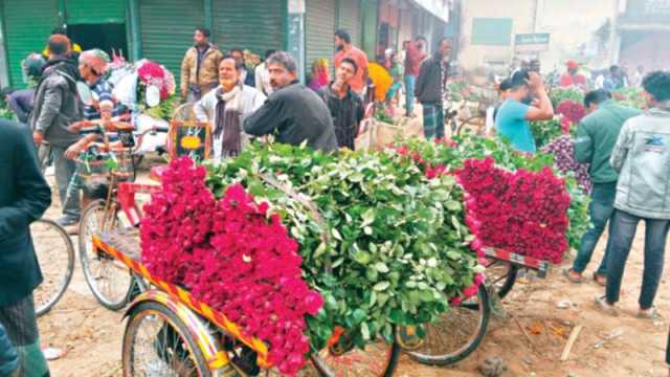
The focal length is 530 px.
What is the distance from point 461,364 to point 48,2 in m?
11.4

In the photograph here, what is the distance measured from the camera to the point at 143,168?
375 inches

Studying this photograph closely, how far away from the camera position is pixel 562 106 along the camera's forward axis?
994cm

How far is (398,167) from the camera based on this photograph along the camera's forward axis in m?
3.19

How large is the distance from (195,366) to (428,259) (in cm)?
128

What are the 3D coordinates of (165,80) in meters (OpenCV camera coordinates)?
(-2.73, -1.75, 8.63)

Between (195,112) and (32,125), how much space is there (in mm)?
2083

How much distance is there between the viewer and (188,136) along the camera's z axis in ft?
16.1

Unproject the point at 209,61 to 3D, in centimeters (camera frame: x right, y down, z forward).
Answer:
(-211, -214, 898)

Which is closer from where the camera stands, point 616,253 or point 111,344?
point 111,344

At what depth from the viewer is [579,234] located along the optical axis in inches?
169

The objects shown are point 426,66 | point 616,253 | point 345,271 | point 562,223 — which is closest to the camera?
point 345,271

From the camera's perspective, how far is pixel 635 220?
4688 millimetres

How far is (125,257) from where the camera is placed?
2.98 meters

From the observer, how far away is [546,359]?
4.16 meters

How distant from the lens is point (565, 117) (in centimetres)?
921

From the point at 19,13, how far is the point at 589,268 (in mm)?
12271

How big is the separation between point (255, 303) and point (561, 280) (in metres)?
4.49

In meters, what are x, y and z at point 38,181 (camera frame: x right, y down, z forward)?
(-1.45, -0.03, 2.61)

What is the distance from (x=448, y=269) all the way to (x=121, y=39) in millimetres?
12729

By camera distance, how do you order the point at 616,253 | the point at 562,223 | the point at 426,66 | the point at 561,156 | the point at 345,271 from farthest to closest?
1. the point at 426,66
2. the point at 561,156
3. the point at 616,253
4. the point at 562,223
5. the point at 345,271

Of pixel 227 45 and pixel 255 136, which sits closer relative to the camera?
pixel 255 136

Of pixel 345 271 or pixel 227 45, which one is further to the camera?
pixel 227 45
